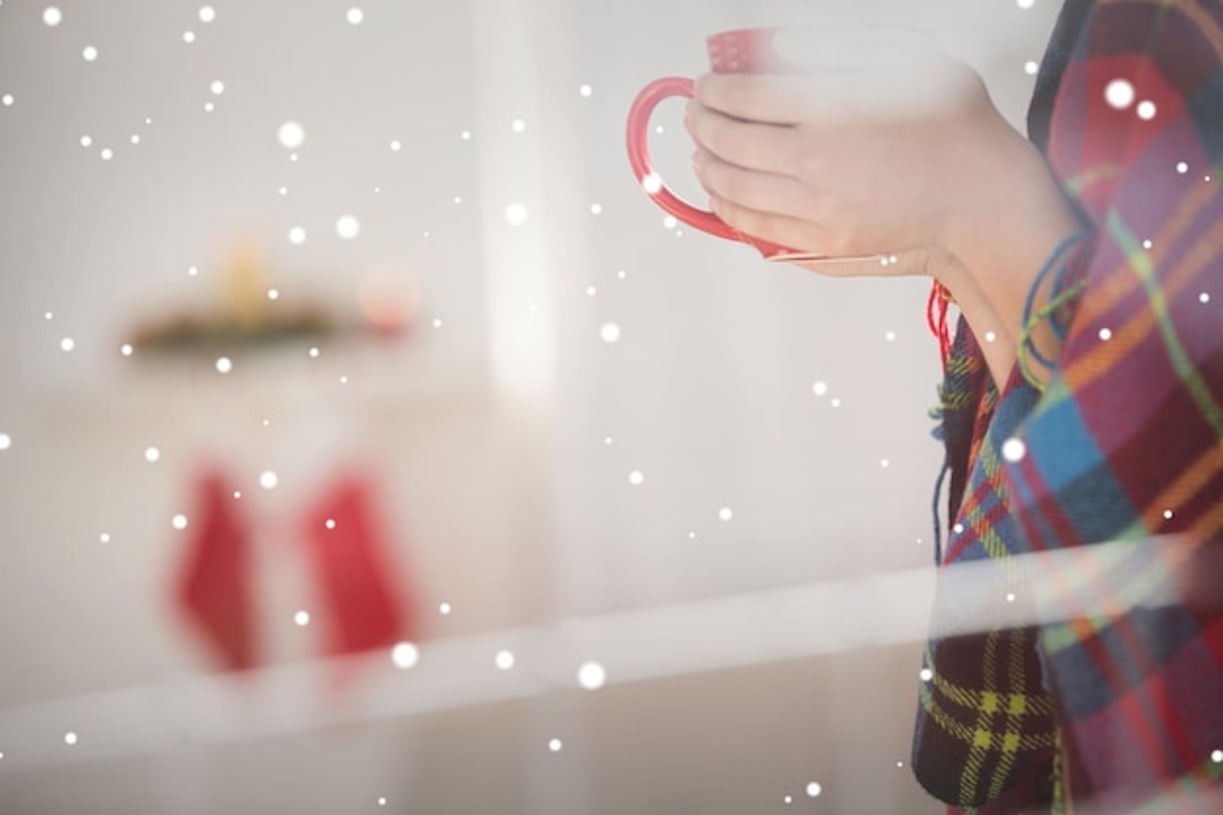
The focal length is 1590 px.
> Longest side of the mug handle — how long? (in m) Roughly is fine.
0.07
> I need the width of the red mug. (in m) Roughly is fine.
0.11
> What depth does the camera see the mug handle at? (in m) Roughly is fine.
0.78
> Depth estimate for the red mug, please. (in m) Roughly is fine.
0.77
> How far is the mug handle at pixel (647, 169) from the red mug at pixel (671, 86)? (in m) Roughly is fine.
0.04
